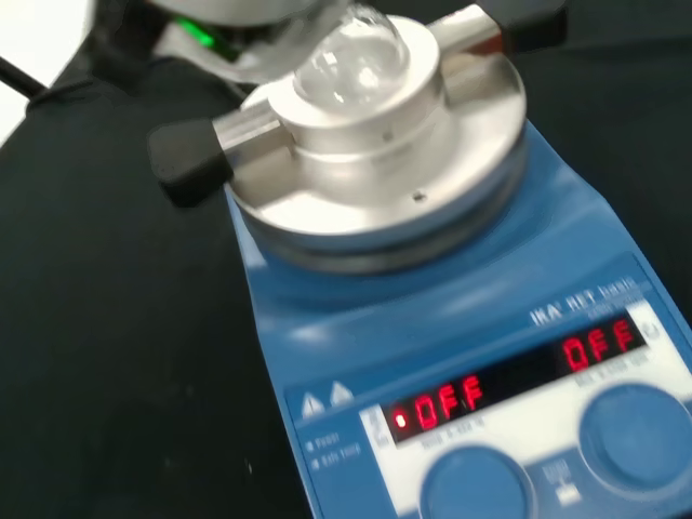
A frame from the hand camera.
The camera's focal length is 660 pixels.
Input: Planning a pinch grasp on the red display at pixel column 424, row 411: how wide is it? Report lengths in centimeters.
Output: about 1.4 cm
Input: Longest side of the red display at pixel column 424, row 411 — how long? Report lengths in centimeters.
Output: about 10.6 cm
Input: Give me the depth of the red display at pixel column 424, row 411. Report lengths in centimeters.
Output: about 26.7 cm
